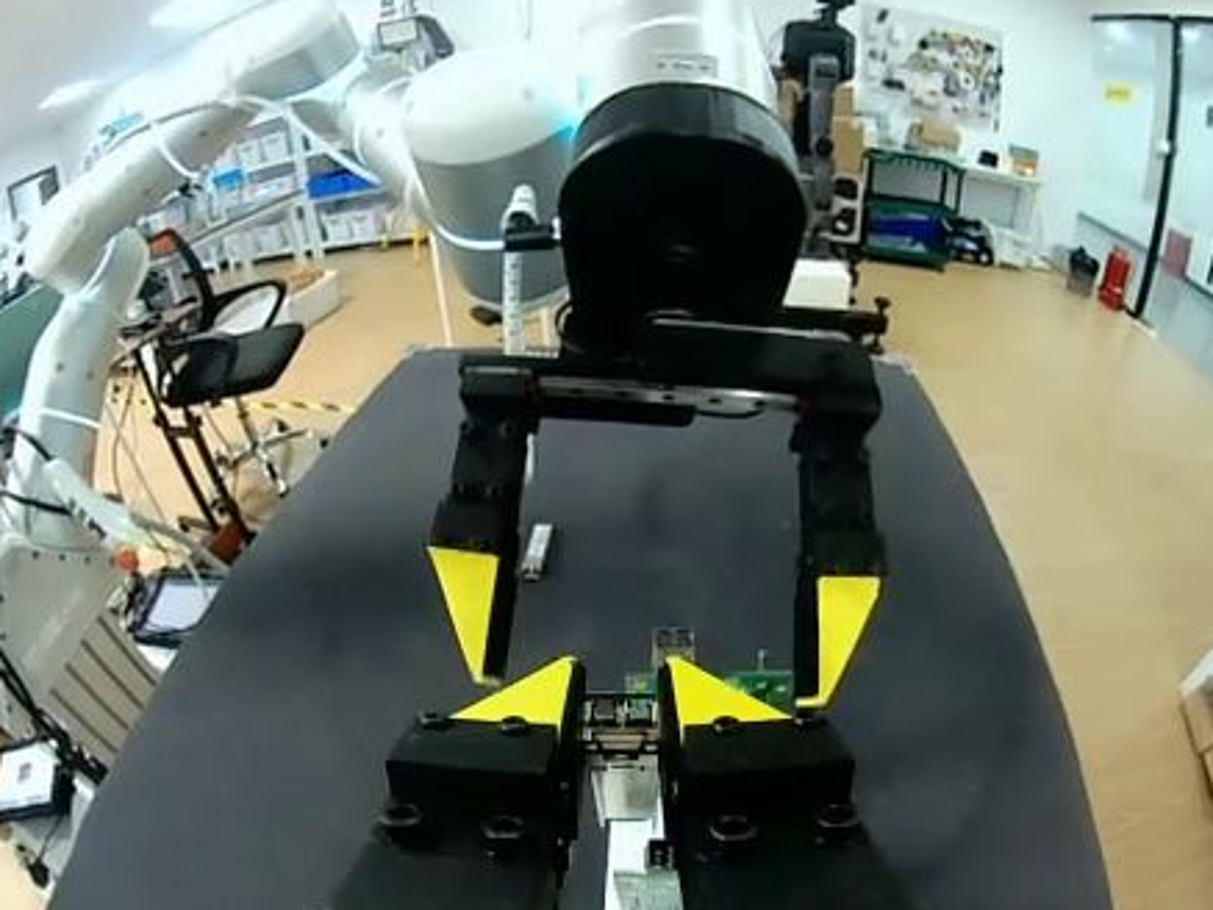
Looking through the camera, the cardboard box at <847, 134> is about 2724 millimetres away.
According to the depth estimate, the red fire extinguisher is 2947 millimetres from the camera.
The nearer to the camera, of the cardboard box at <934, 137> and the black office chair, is the black office chair.
